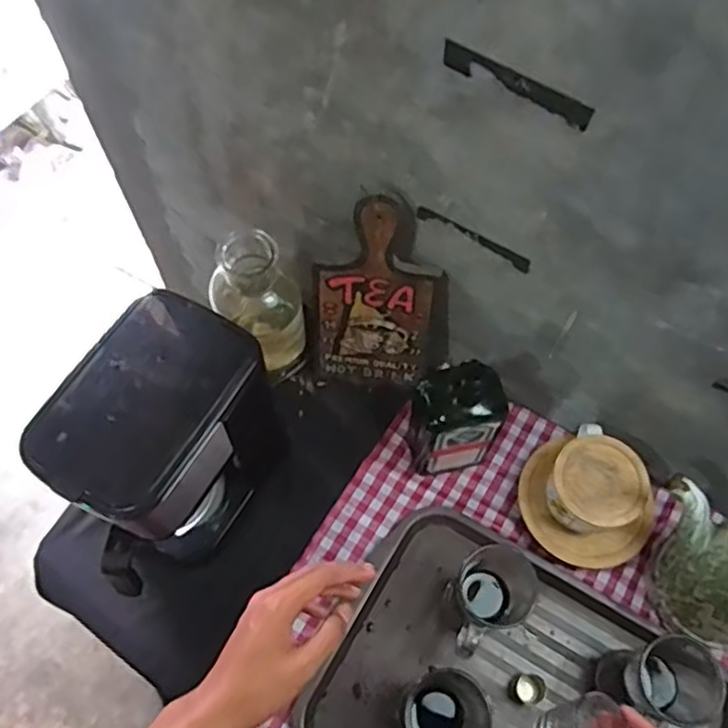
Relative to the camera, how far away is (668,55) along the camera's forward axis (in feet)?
1.339

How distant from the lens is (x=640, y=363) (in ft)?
2.173

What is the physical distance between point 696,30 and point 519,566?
18.50 inches

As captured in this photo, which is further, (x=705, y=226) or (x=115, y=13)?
(x=115, y=13)

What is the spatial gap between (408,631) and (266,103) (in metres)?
0.578

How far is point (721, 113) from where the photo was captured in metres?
0.413

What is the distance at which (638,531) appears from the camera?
738 mm

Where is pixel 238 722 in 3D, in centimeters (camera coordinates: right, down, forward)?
(-8.4, 24.0, 44.3)

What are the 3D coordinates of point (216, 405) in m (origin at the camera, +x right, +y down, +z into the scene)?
(-0.127, 0.036, 0.578)

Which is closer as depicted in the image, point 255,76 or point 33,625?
point 255,76

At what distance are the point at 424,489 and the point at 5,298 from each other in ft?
5.084

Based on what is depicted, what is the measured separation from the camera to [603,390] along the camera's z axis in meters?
0.737

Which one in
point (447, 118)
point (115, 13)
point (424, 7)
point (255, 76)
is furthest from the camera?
point (115, 13)

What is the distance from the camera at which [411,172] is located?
2.052 feet

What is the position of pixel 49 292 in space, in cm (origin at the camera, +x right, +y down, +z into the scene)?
(-88.8, -20.2, 191.5)

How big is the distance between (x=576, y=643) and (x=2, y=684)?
1198 mm

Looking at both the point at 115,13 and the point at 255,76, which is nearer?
the point at 255,76

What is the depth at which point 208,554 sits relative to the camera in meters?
0.754

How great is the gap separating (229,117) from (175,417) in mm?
352

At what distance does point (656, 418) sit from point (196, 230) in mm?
670

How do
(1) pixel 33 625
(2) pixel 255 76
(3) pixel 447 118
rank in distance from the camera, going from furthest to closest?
1. (1) pixel 33 625
2. (2) pixel 255 76
3. (3) pixel 447 118

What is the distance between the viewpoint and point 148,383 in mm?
581

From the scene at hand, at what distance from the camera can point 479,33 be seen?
474mm
